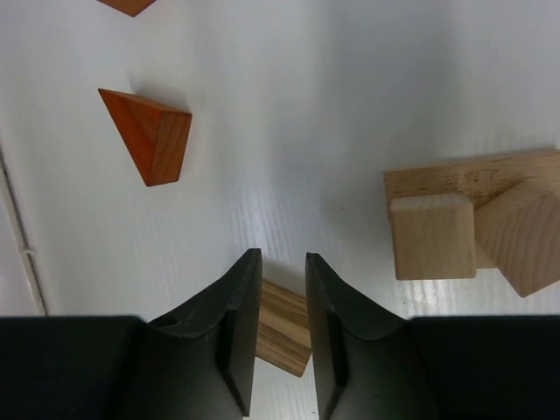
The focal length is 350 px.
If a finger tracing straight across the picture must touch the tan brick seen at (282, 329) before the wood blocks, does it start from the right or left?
left
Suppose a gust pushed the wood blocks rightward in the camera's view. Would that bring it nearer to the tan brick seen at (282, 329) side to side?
no
